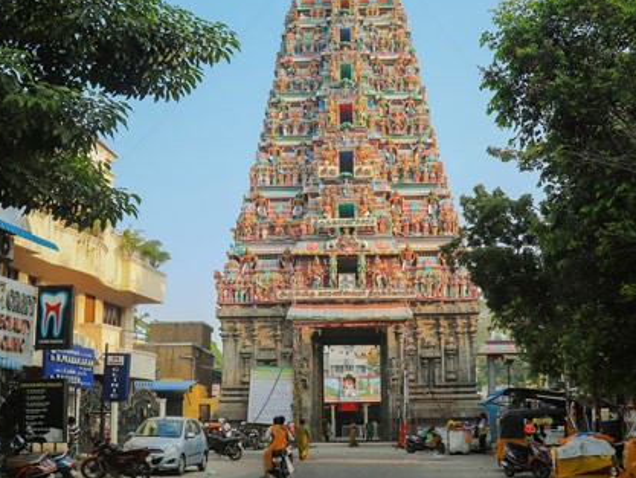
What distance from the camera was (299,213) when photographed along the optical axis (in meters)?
51.8

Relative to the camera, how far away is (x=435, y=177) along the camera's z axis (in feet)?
171

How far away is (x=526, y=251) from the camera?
26.8 meters

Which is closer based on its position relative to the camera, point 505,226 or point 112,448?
point 112,448

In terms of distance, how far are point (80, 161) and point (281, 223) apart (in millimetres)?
39198

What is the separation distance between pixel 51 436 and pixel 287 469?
22.6ft

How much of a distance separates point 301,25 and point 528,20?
44.5 meters

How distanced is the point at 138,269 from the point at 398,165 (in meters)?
27.5

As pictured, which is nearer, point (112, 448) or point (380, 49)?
point (112, 448)

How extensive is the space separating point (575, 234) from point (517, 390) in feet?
59.0

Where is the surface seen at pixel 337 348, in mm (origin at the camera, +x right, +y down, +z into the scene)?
(1700, 9333, 71195)

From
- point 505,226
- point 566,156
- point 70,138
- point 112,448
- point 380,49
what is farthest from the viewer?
point 380,49

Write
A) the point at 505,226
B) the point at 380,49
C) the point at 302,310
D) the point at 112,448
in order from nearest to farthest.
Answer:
the point at 112,448 < the point at 505,226 < the point at 302,310 < the point at 380,49

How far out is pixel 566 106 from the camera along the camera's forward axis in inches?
554

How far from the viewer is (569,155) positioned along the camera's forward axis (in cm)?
1386

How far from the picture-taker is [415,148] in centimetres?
5327

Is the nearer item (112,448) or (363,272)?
(112,448)

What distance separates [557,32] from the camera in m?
14.9

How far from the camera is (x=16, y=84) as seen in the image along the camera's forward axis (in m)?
8.61

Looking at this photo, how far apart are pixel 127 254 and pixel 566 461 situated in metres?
15.5

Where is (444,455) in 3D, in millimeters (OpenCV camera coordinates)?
(5106, 8732, 33568)

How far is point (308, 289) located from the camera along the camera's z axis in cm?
4753

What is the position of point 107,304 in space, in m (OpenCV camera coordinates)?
(-7.30, 2.28, 29.46)
